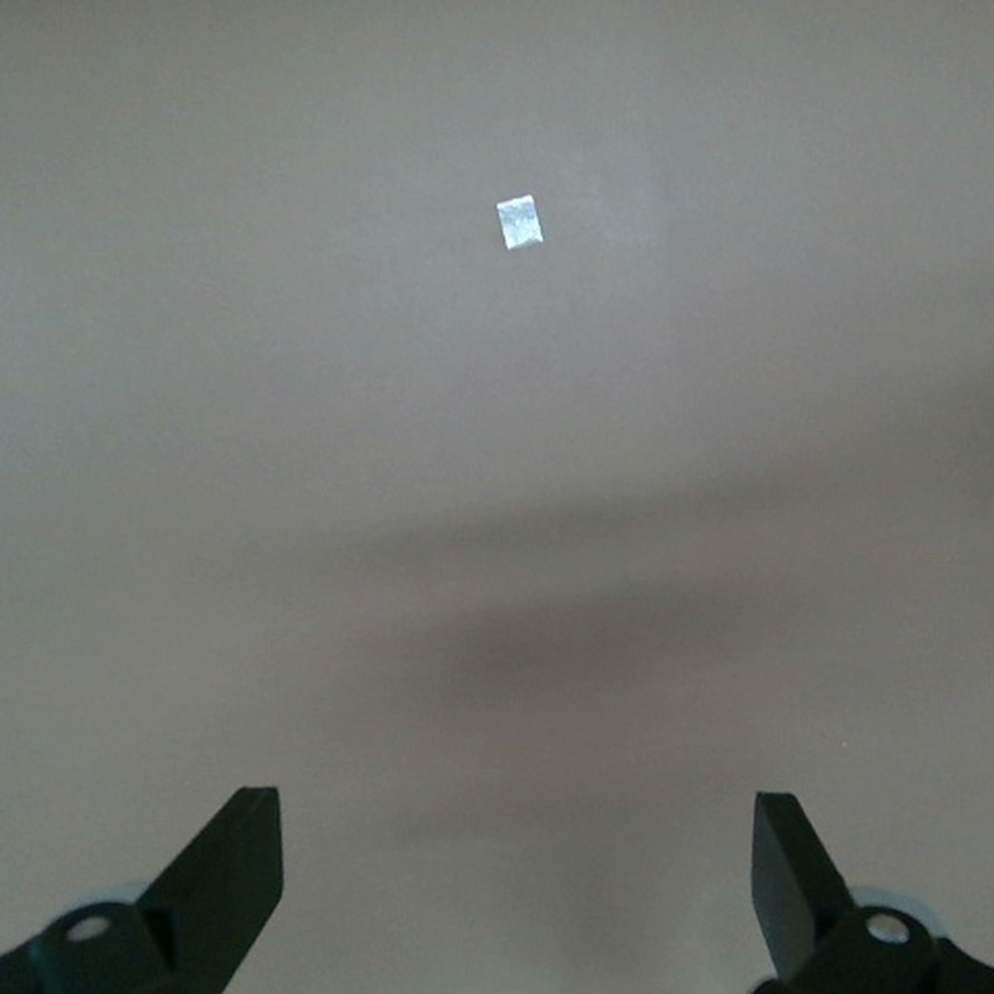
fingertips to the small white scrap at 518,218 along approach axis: 38 cm
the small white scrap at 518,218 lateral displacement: 2 cm to the left
